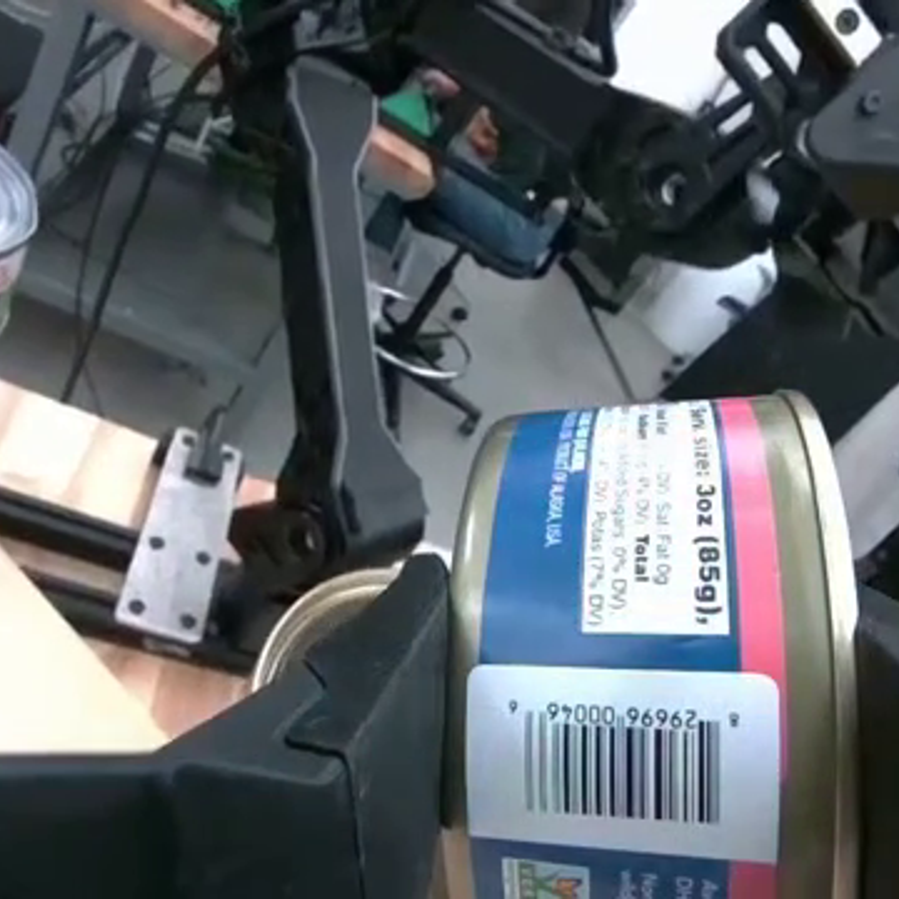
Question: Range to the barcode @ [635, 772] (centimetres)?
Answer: That's 8.2cm.

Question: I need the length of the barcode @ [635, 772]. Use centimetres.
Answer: About 2.0cm.

